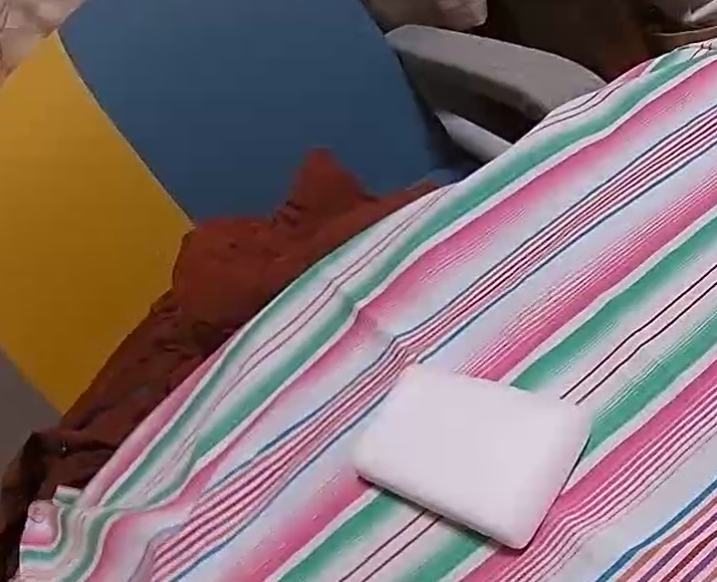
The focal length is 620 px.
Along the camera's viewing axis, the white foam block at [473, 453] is 9.0 inches out.
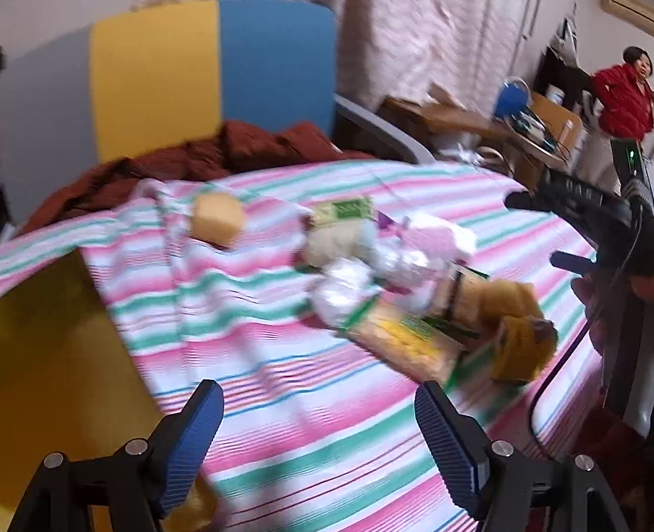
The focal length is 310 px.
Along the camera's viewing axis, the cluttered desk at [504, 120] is 59.1 inches out.
